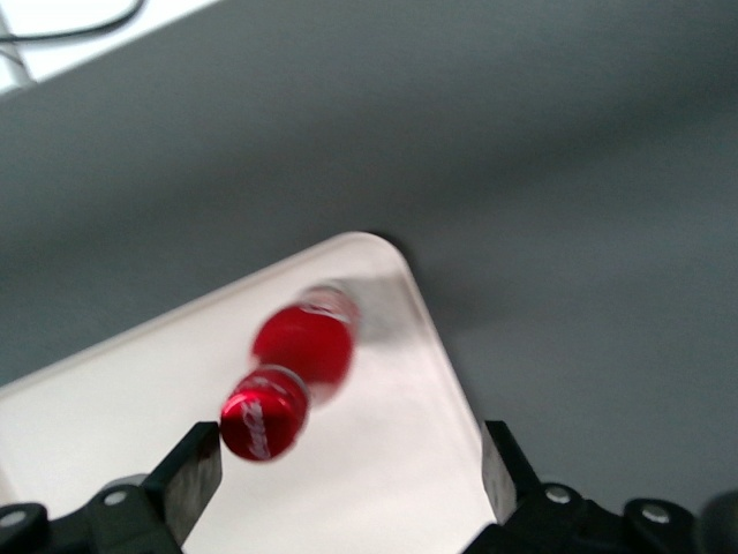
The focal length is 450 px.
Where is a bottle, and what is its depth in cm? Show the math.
Pixel: (303, 345)
Edge pixels: (250, 354), (334, 393)
Size in the image = sqrt((334 - 250)^2 + (393 - 354)^2) = 93 px
Physical size: about 4.2 cm
Depth = focal length * physical size / size in the image = 450 * 4.2 / 93 = 20.3 cm
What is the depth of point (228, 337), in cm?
33.1
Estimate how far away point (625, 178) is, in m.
0.307
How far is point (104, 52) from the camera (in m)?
0.315
